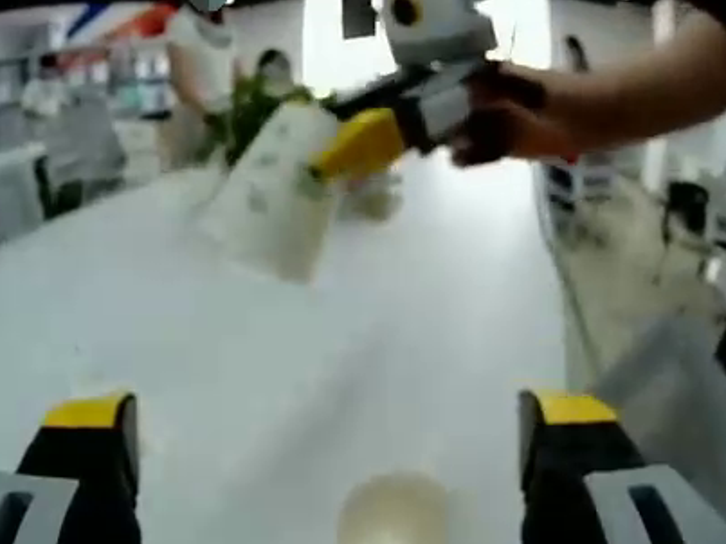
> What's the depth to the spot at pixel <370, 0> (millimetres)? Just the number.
1806
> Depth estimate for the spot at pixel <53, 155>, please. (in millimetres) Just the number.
1959
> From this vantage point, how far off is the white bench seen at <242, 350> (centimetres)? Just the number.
46.5
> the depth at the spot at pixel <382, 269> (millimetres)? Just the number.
662
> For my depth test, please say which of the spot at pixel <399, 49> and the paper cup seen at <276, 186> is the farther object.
spot at pixel <399, 49>
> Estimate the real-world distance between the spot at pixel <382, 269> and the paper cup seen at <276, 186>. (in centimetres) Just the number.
48.1
